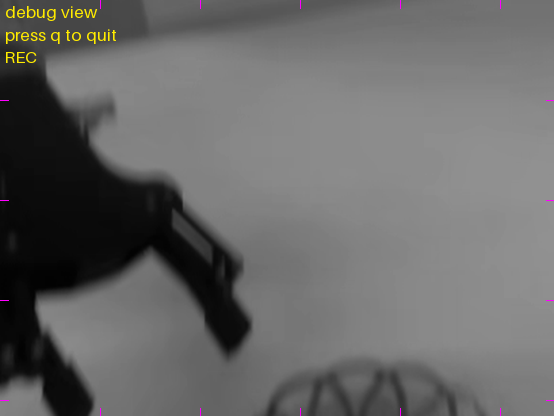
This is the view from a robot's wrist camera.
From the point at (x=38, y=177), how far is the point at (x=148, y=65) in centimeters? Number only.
46.4
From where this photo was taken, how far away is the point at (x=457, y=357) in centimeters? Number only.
45.7
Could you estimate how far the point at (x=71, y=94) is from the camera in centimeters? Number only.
75.1
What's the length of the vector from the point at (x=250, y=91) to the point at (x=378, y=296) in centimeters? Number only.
28.3
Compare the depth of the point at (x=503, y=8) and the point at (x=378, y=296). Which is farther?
point at (x=503, y=8)
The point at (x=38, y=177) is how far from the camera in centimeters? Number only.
33.4
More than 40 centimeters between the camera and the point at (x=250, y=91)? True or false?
True.
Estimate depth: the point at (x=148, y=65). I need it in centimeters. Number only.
78.1
